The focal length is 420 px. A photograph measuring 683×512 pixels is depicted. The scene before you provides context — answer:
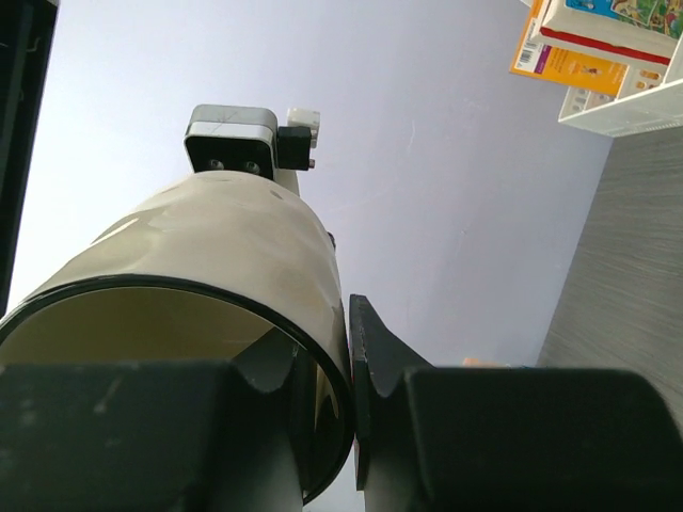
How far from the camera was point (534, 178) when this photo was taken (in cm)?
65.5

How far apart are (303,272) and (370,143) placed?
23.56 inches

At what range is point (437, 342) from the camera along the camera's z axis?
70.0 centimetres

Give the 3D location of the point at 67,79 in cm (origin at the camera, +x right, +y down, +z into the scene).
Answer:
(-47.6, -30.5, 71.5)

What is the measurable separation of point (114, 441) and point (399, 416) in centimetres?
2.7

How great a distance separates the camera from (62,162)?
73.2 cm

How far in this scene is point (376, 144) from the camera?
0.675 m

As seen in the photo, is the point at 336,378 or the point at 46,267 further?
the point at 46,267

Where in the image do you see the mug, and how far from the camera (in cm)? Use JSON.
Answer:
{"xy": [204, 236], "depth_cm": 9.8}

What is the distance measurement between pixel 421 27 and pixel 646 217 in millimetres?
423

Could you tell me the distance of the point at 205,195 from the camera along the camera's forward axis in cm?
12.2

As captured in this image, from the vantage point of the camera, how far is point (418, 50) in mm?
653

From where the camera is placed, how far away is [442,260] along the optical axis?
0.684 m

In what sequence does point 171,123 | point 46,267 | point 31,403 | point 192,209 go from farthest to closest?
1. point 46,267
2. point 171,123
3. point 192,209
4. point 31,403

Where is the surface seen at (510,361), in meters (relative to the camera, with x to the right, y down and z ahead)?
(0.278, 0.175, 0.690)

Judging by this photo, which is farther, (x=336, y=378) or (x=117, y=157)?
(x=117, y=157)

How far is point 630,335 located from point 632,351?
0.020 metres

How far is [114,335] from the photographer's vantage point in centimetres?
12.2
